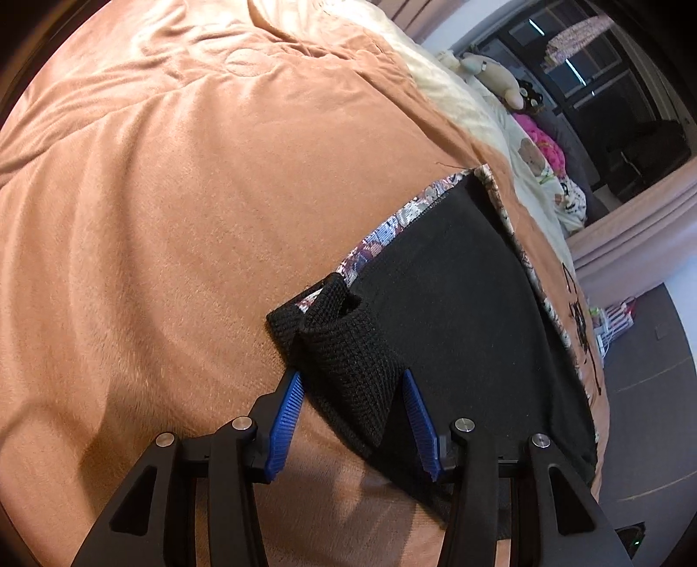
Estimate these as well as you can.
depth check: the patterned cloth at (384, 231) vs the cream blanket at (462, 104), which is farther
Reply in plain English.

The cream blanket, by depth.

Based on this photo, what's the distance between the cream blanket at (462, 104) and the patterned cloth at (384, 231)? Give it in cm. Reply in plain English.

That's roughly 54.7 cm.

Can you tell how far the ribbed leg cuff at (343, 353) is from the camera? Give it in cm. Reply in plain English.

Approximately 10.0 cm.

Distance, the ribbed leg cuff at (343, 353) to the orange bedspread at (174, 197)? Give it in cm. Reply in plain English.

Just about 10.7 cm.

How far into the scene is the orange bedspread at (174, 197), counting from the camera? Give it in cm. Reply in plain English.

It's about 10.1 cm away.

